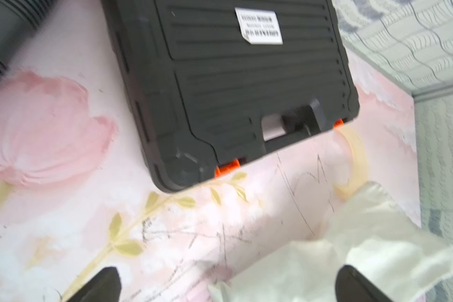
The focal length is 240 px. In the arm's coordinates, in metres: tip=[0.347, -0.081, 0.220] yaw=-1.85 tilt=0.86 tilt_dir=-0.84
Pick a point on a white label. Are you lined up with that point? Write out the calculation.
White label: pixel (258, 23)
Where the gripper would land if lowered vertically: (132, 231)
Error right in the image ≈ 0.118 m
Error up in the image ≈ 0.240 m
Image right, in the arm's axes = (cos(yaw), sin(yaw)) = (cos(-1.85), sin(-1.85)) = (-0.276, -0.961)
Image up, in the arm's axes = (-sin(yaw), cos(yaw)) = (0.961, -0.276)
Move = error right × image right + error up × image up = 0.118 × (-0.276, -0.961) + 0.240 × (0.961, -0.276) = (0.198, -0.180) m
Goal = tip + move = (0.347, -0.081) + (0.198, -0.180) = (0.545, -0.261) m
Distance to move = √(0.198² + (-0.180)²) = 0.268 m
Lined up (within 0.02 m)? 0.268 ≥ 0.02, so no
